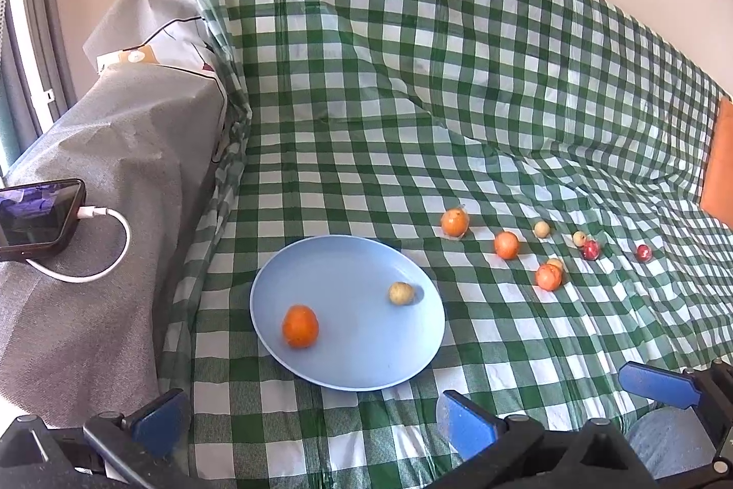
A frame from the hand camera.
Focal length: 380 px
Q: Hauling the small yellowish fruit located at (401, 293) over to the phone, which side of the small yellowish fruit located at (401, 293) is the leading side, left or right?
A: left
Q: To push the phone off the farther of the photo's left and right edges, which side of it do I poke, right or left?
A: left
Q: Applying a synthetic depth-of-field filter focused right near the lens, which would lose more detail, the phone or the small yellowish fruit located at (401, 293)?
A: the small yellowish fruit
